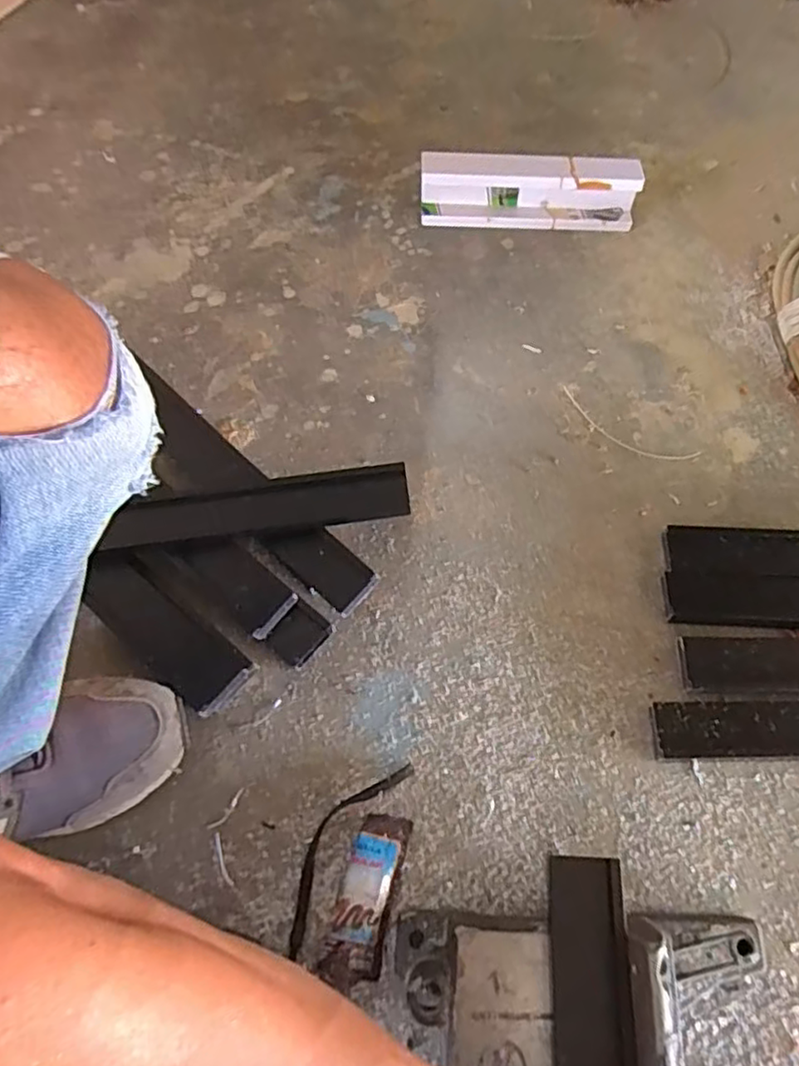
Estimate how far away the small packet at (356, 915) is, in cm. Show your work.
Edges: (396, 816), (340, 992)
Real size ≈ 13.4 cm
Size in the image = √((396 - 340)² + (992 - 816)²) = 185 px
Focal length ≈ 650 px
Depth = focal length · real size / size in the image = 650 · 13.4 / 185 = 47.1 cm
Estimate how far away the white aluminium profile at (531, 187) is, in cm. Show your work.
Edges: (419, 183), (643, 190)
Real size ≈ 28.9 cm
Size in the image = √((643 - 419)² + (190 - 183)²) = 224 px
Depth = focal length · real size / size in the image = 650 · 28.9 / 224 = 83.9 cm
